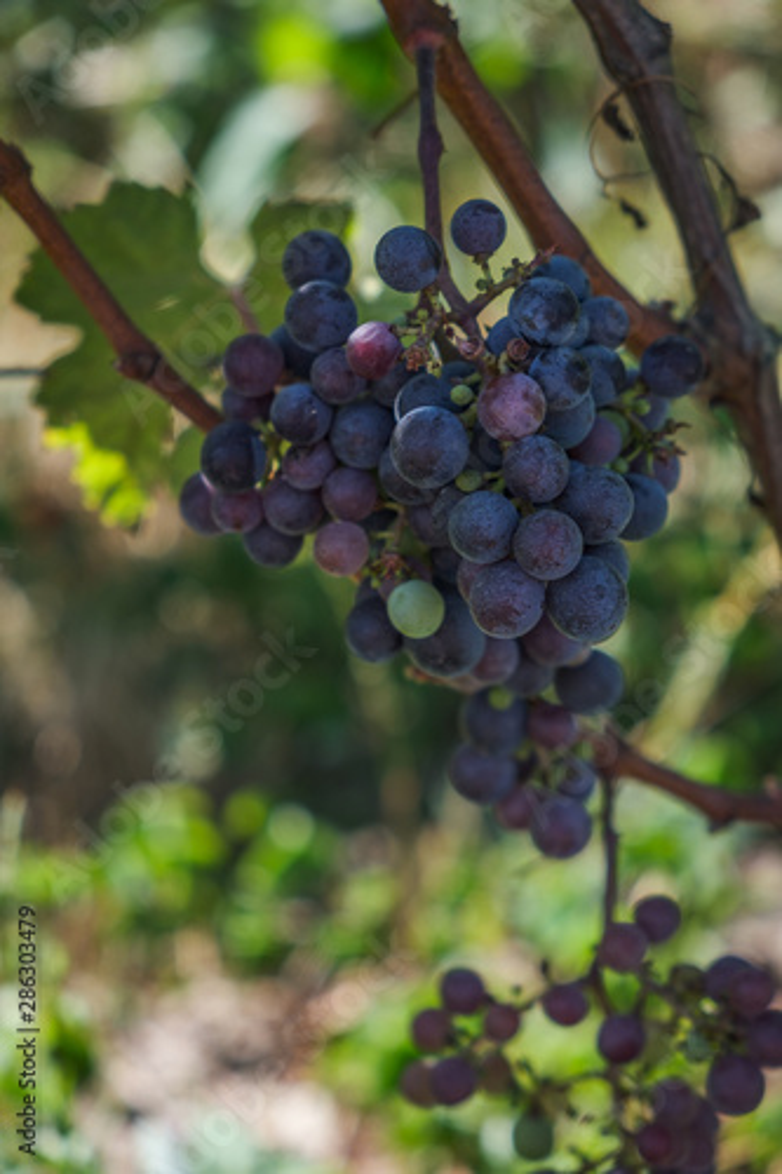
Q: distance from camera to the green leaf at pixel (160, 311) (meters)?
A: 0.501 m
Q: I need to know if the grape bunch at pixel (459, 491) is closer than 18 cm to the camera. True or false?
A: false
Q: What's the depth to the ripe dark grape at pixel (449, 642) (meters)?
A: 0.377 m
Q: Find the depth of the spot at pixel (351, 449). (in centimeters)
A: 37.2 cm
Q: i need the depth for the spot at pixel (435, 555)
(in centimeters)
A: 38.4 cm
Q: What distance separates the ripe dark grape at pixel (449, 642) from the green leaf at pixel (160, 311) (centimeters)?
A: 17.4 cm
